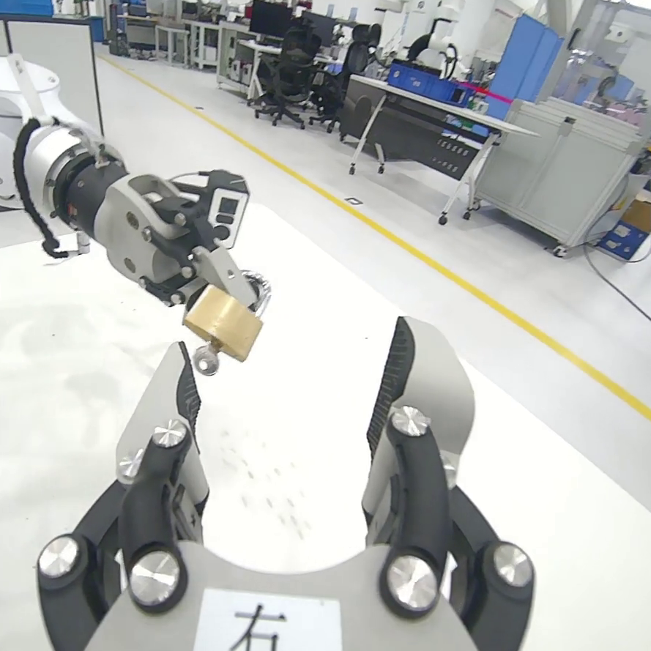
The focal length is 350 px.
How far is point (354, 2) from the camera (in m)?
5.327
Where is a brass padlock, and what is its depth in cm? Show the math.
Position in the image: (219, 318)
Edge pixels: (196, 301), (252, 345)
Size in pixels = √((252 − 196)² + (345 − 301)²) = 71 px
True size ≈ 4.5 cm
Depth = focal length × true size / size in pixels = 350 × 4.5 / 71 = 22.2 cm
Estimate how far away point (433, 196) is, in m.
3.158
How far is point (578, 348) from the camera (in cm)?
182.2
